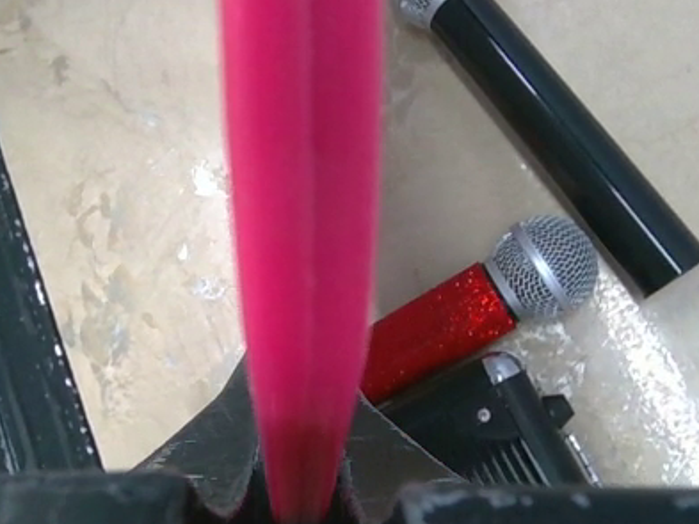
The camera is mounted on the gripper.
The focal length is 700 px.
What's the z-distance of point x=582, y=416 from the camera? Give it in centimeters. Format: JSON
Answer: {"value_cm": 36.0}
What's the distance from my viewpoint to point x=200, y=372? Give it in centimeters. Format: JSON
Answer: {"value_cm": 42.8}
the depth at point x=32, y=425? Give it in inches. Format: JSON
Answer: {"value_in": 17.9}
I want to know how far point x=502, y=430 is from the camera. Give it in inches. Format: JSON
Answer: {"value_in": 12.1}
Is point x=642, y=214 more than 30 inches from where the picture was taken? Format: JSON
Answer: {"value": false}
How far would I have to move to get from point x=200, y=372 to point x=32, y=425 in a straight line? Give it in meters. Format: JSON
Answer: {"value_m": 0.129}
